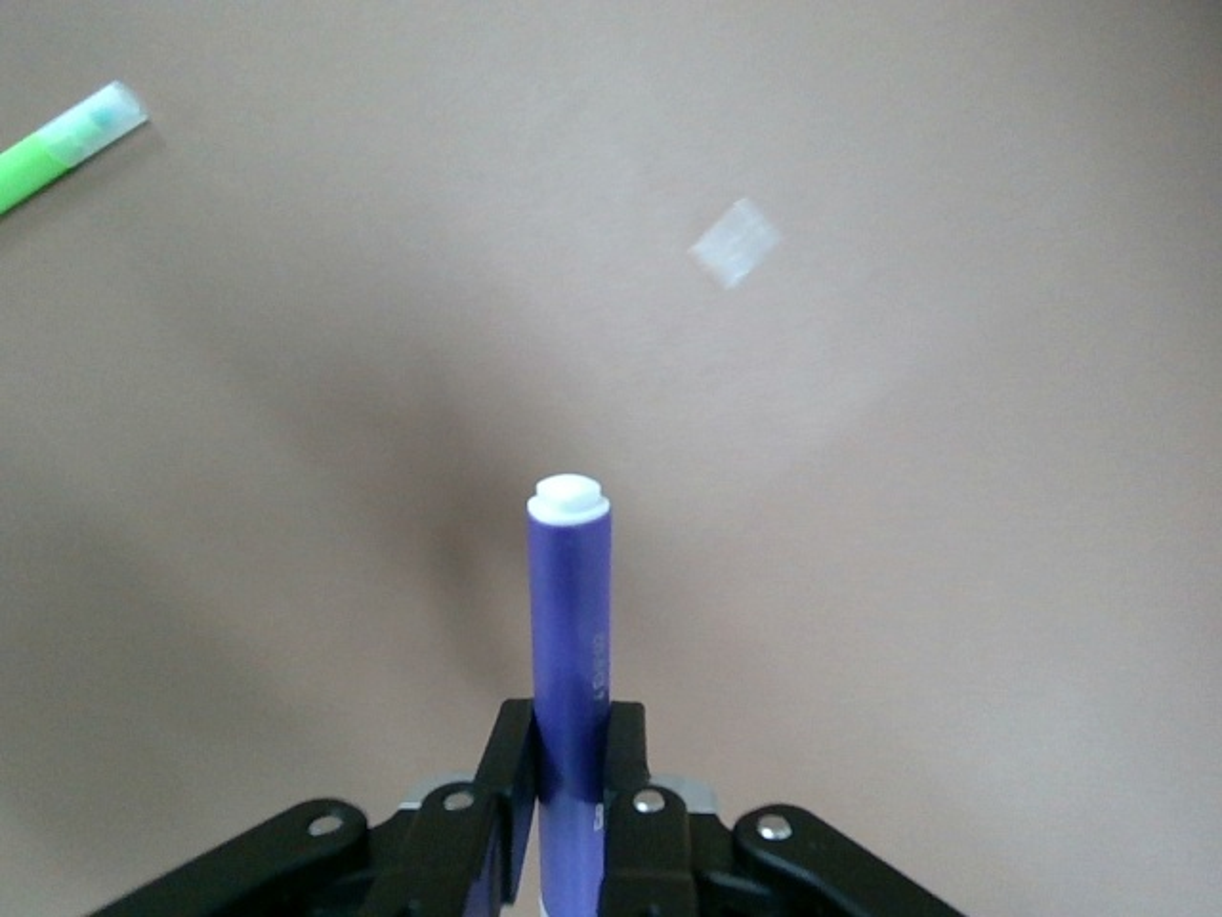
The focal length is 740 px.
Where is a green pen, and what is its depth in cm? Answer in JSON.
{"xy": [67, 153], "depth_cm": 28.3}
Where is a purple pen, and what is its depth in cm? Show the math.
Pixel: (569, 612)
Edge pixels: (533, 695), (610, 695)
Span in the image = 610 - 533 = 77 px
Real span ≈ 1.5 cm
Depth = focal length * real span / span in the image = 740 * 1.5 / 77 = 14.4 cm
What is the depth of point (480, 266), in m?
0.302
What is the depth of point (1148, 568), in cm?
34.6
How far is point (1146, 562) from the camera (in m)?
0.345
